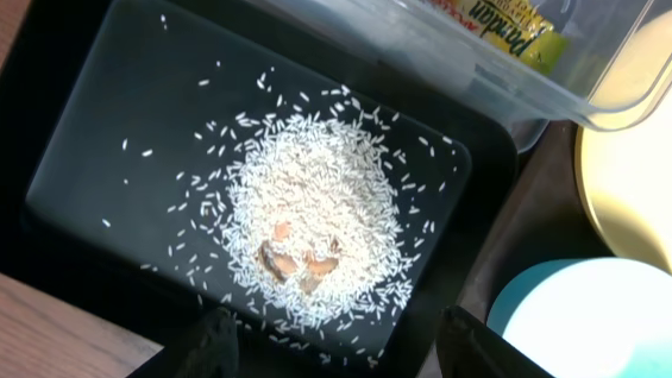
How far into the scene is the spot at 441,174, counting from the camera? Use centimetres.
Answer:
24.6 cm
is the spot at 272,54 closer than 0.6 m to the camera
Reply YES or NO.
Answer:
YES
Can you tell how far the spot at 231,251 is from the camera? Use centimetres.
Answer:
24.3 cm
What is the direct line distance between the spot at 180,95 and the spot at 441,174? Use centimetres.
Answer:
17.1 cm
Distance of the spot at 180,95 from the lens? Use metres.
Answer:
0.239 m
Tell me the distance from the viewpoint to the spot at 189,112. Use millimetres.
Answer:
240 mm
